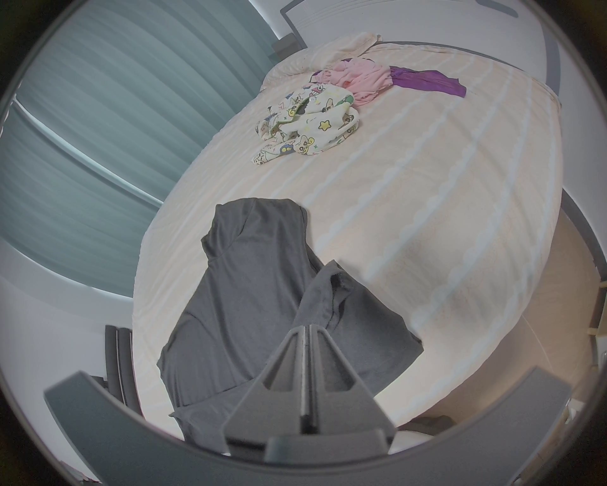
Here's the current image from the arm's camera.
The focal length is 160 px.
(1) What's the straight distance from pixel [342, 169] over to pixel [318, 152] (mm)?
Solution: They're about 79 mm apart.
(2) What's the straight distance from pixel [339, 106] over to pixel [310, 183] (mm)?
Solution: They're about 163 mm apart.
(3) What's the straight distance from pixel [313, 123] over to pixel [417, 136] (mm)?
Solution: They're about 196 mm apart.
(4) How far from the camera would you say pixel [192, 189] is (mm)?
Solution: Depth: 656 mm.
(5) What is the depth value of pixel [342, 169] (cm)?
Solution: 26.5 cm from the camera.
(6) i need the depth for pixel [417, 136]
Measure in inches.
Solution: 8.5 in or so.
